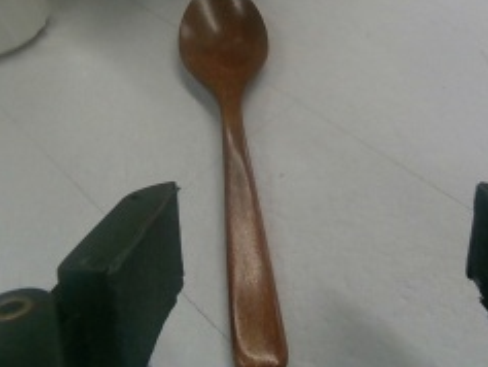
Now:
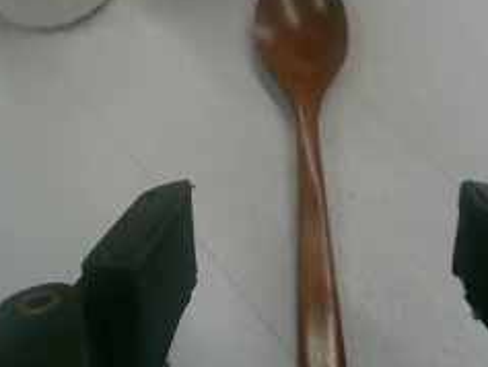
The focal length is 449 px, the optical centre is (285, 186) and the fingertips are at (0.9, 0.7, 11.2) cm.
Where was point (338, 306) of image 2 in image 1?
[273, 279]
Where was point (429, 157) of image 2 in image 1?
[356, 136]
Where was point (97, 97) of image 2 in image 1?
[23, 115]
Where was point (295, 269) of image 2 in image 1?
[224, 247]
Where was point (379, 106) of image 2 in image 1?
[304, 99]
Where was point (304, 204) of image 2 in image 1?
[231, 184]
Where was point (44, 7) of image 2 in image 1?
out of view
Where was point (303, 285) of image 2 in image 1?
[232, 261]
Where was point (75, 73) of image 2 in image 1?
[1, 96]
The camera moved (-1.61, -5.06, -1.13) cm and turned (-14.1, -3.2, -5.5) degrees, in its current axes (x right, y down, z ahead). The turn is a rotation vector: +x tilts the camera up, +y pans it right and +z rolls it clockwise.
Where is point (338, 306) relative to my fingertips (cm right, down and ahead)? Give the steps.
Same point in image 1: (273, 279)
Lens distortion: small
Without the rotation = (273, 279) rotated by (14.1, 3.2, 5.5) degrees = (295, 167)
Shift in y = 167 - 306 = -139 px
Pixels from centre = 167 - 186 = -19 px
Depth = (focal length * move down - pixels from centre * move ahead) / shift = (449 * (-5.06) - (-19) * (-1.13)) / (-139) = (-2271.94 - 21.47) / (-139) = -2293.41 / (-139) = 16.5 cm
Right of the camera = (x - centre x) * depth / focal length = (338 - 285) * 16.5 / 449 = 1.9 cm
Down from the camera = (y - centre y) * depth / focal length = (306 - 186) * 16.5 / 449 = 4.4 cm
Offset = (right, down, depth) - fingertips = (1.9, 4.4, 16.5) - (0.9, 0.7, 11.2) = (1.0, 3.7, 5.3) cm
Would closing now pinch that exact spot? no
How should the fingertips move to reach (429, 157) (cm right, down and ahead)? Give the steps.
Same point in image 1: (356, 136)
Lens distortion: small
Without the rotation = (356, 136) rotated by (14.1, 3.2, 5.5) degrees = (397, 26)
Shift in y = 26 - 157 = -131 px
Pixels from centre = 26 - 186 = -160 px
Depth = (focal length * move down - pixels from centre * move ahead) / shift = (449 * (-5.06) - (-160) * (-1.13)) / (-131) = (-2271.94 - 180.8) / (-131) = -2452.74 / (-131) = 18.7 cm
Right of the camera = (x - centre x) * depth / focal length = (429 - 285) * 18.7 / 449 = 6.0 cm
Down from the camera = (y - centre y) * depth / focal length = (157 - 186) * 18.7 / 449 = -1.2 cm
Offset = (right, down, depth) - fingertips = (6.0, -1.2, 18.7) - (0.9, 0.7, 11.2) = (5.1, -1.9, 7.5) cm
Would closing now pinch that exact spot? no
